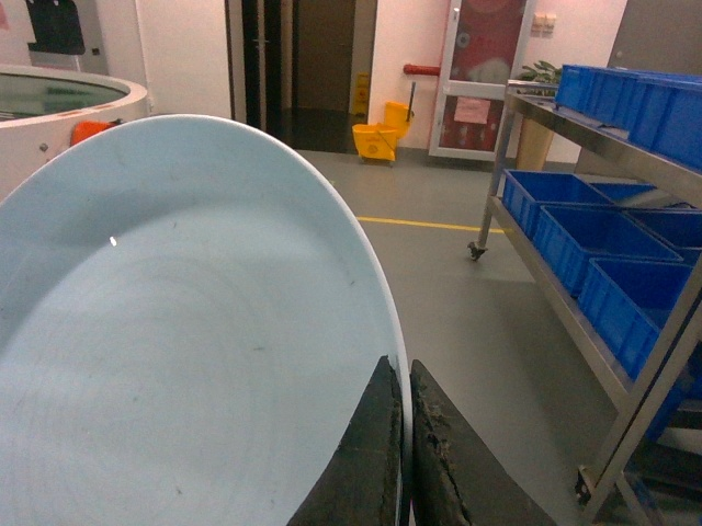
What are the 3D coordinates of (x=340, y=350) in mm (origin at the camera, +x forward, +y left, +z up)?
(108, 4, -19)

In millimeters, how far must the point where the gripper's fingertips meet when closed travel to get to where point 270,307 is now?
44

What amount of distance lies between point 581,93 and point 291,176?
201.6 cm

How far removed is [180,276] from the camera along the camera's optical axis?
5.56 inches

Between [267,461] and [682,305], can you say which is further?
[682,305]

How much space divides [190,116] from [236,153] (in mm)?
16

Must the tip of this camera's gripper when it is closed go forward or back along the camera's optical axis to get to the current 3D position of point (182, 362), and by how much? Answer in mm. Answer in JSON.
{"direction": "forward", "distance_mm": 31}

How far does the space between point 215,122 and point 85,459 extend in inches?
4.19

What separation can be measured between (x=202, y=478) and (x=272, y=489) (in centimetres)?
2.2

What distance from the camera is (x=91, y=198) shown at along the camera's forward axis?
145 millimetres

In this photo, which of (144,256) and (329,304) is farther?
(144,256)

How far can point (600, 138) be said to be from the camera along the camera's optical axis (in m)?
1.267

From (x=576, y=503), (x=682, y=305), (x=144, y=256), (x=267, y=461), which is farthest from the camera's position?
(x=576, y=503)

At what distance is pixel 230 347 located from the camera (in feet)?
0.418

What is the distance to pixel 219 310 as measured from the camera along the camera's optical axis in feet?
0.434

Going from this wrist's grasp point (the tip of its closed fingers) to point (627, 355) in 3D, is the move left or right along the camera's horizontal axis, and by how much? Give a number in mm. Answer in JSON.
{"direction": "right", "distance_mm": 690}

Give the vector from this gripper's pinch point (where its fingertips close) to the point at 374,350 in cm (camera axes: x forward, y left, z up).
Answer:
(-0.3, 0.5, 0.6)

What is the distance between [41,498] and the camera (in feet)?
0.424

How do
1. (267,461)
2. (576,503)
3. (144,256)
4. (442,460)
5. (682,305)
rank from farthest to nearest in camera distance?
(576,503), (682,305), (144,256), (267,461), (442,460)

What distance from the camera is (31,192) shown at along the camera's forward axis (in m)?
0.143

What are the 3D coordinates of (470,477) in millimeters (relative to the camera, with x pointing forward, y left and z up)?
(66, -17, -31)

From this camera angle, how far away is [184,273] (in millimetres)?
141

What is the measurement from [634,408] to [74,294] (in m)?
1.162

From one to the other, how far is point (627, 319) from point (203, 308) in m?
1.256

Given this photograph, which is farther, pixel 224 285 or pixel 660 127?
pixel 660 127

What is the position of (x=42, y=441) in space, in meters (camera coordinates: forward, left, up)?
(0.136, 0.097, -0.052)

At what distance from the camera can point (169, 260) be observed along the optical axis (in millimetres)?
144
